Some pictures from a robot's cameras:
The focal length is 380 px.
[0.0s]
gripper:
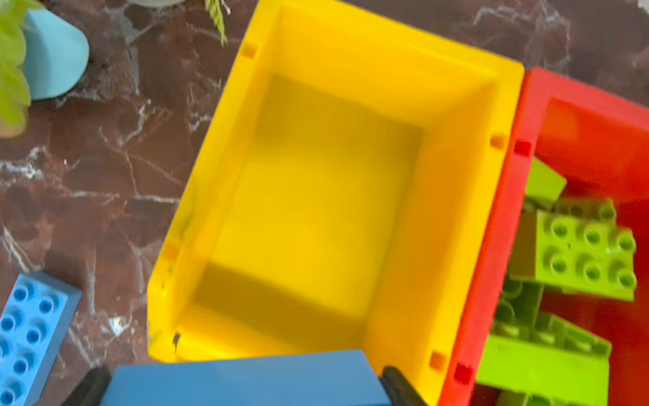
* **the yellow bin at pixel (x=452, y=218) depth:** 18 centimetres.
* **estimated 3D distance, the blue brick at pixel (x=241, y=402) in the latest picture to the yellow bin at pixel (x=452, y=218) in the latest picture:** 13 centimetres.
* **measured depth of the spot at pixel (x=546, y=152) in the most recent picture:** 23 centimetres.
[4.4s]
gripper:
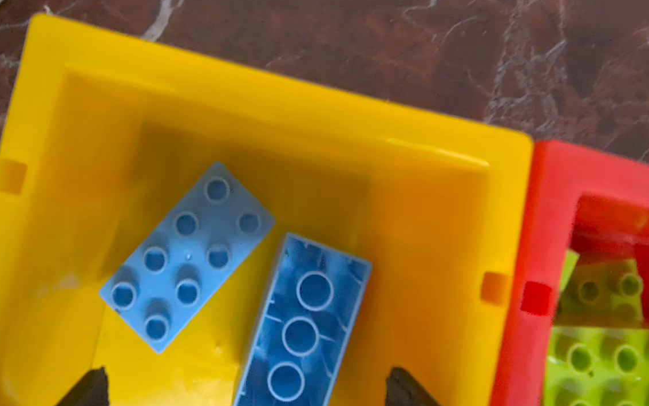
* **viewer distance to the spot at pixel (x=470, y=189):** 10 centimetres.
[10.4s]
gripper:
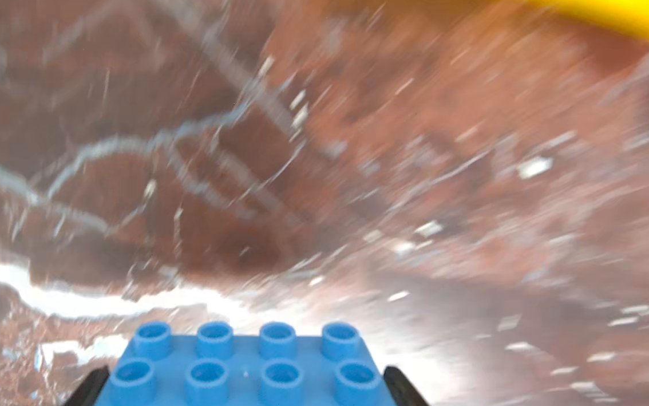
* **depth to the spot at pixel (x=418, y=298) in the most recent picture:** 16 centimetres.
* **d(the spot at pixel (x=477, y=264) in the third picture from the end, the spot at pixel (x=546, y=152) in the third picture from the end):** 9 centimetres.
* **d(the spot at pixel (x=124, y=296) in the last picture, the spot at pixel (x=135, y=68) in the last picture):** 8 centimetres.
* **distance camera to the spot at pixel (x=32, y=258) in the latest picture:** 12 centimetres.
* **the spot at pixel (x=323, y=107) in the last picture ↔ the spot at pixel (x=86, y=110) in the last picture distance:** 8 centimetres.
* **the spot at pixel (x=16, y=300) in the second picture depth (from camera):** 8 centimetres.
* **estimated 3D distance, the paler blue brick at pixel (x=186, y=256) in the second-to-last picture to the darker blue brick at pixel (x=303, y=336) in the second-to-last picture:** 5 centimetres.
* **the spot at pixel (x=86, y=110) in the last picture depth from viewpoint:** 12 centimetres.
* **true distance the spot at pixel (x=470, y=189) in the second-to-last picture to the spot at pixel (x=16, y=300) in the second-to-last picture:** 11 centimetres.
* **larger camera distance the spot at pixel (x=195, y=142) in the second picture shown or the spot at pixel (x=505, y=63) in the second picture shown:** The spot at pixel (x=505, y=63) in the second picture shown.
